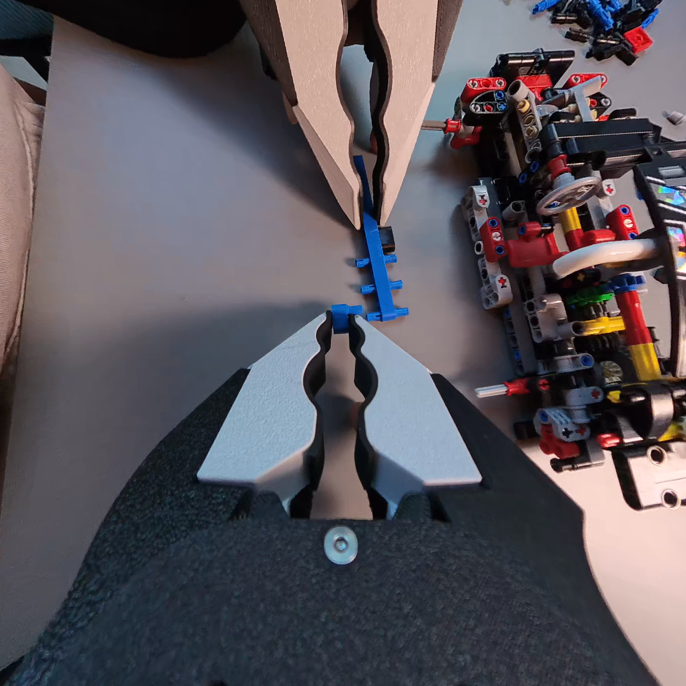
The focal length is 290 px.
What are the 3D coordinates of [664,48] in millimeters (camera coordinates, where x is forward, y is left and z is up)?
(215, -240, 220)

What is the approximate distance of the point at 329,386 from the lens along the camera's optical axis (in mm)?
155

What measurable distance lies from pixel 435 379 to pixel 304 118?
0.410 feet

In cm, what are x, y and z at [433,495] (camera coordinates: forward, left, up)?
(6.2, -1.9, -3.3)

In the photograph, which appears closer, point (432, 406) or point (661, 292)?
point (432, 406)

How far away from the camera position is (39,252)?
155 mm

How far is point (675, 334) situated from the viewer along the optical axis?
0.349 ft

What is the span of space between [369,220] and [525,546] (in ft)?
0.515

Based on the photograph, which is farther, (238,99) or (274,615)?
(238,99)

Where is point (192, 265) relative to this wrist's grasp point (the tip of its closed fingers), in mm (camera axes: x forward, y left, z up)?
(8, 84, 29)

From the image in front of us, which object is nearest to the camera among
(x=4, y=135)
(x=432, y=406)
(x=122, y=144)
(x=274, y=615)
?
(x=274, y=615)

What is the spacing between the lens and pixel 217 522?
0.183 ft

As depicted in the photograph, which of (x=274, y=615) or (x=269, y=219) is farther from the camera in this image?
(x=269, y=219)

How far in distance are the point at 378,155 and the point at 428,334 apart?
0.098 meters

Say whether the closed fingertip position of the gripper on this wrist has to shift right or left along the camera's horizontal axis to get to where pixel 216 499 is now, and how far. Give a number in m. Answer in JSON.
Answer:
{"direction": "left", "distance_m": 0.026}

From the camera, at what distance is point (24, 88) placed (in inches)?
6.98

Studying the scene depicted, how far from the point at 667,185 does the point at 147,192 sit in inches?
9.60

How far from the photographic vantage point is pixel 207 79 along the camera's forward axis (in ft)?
0.594

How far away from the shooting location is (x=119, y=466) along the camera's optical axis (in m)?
0.140

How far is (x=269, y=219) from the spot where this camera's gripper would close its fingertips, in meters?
0.074

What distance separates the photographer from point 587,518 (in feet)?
0.503

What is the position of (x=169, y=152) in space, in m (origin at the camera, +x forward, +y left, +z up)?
(0.171, 0.103, 0.113)

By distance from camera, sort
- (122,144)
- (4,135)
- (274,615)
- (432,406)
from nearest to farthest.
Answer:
(274,615) < (432,406) < (4,135) < (122,144)

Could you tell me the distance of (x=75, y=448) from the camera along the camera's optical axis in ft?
0.461

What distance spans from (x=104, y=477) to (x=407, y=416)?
0.153 m

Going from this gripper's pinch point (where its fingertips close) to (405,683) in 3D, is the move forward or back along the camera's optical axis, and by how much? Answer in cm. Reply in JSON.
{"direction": "back", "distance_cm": 11.6}
